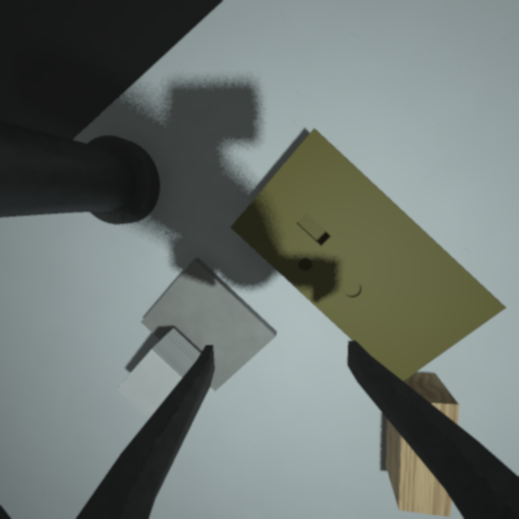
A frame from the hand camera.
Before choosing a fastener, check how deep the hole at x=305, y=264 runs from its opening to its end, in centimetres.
0.8
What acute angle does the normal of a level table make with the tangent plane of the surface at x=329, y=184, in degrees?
90
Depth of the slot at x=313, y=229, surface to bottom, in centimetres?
1.6
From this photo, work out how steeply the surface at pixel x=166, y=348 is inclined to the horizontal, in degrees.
80
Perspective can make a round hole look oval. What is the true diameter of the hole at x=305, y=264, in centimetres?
1.3
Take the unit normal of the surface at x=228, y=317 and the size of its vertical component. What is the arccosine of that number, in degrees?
0
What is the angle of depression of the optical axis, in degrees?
74
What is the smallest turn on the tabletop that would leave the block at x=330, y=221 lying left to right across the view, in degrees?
42
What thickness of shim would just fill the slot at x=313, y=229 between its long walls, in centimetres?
1.2
